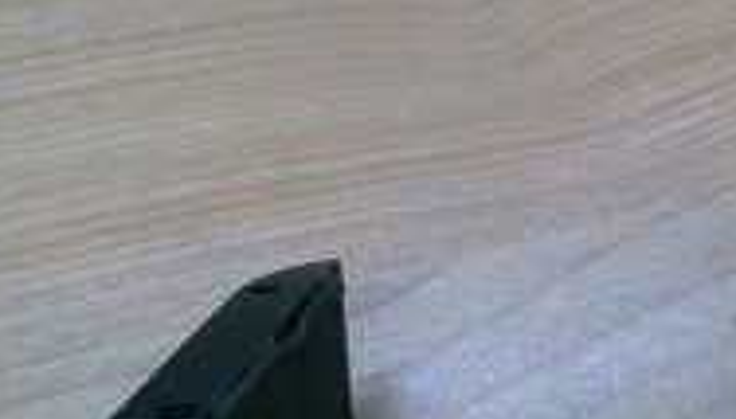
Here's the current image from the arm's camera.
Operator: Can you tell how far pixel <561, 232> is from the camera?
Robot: 11.8 cm or so.
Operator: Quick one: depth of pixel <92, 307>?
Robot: Roughly 12.4 cm from the viewpoint.
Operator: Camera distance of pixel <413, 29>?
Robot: It's roughly 14.4 cm from the lens.
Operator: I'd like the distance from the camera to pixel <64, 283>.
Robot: Roughly 12.7 cm.
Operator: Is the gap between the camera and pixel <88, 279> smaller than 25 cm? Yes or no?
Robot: yes
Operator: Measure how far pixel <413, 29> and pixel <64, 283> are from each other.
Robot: Just about 6.5 cm.
